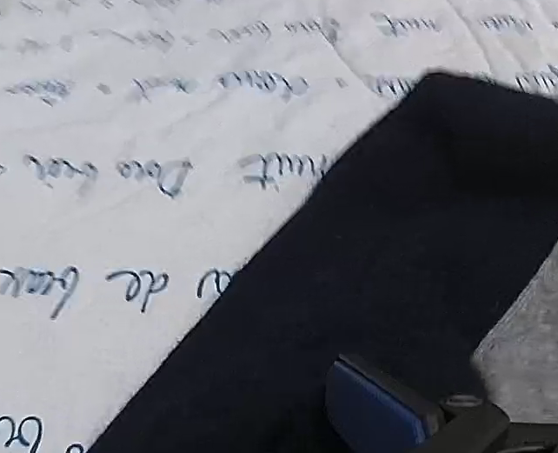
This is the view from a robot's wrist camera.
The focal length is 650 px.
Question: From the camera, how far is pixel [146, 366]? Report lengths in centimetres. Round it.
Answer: 21 cm

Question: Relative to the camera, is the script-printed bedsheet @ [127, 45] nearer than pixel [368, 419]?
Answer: no

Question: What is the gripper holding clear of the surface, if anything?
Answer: Nothing that can be seen

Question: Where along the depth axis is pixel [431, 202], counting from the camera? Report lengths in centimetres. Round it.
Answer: 24 cm

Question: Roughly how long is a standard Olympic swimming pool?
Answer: An Olympic swimming pool is 50 metres long.

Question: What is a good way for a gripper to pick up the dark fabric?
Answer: Pinch an edge and lift gently

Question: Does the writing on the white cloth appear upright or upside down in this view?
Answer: Upside down

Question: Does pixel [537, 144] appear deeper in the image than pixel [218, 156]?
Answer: no

